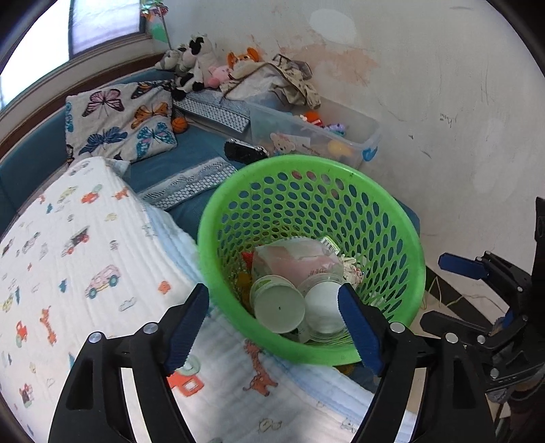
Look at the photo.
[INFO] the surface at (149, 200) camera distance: 639 millimeters
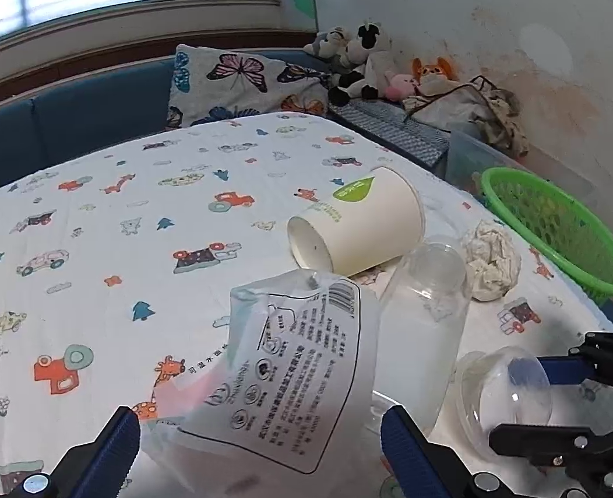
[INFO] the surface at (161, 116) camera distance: 1117 millimeters
